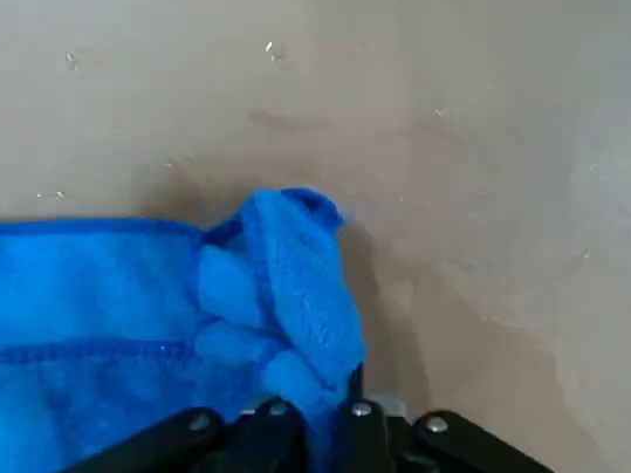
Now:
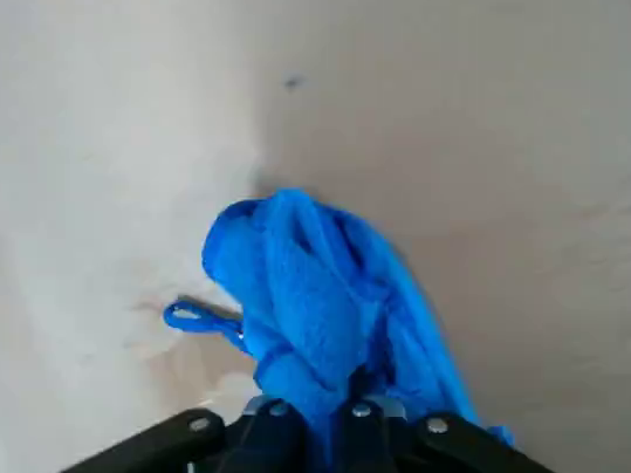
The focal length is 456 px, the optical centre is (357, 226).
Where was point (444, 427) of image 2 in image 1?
on the gripper
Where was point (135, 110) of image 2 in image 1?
out of view
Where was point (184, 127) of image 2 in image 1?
out of view
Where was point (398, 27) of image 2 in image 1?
out of view
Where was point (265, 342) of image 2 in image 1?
moved
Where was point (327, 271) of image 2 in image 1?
moved
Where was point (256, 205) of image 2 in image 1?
moved
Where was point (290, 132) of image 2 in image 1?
out of view
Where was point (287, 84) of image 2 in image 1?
out of view
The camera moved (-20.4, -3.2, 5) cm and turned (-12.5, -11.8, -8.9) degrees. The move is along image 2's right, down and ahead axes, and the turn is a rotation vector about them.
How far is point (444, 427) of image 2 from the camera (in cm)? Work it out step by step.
In image 1: it moves with the camera, so can't triangulate
Estimated depth ≈ 10.2 cm
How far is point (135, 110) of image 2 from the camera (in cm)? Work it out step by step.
In image 1: out of view, so can't triangulate
Estimated depth ≈ 14.7 cm
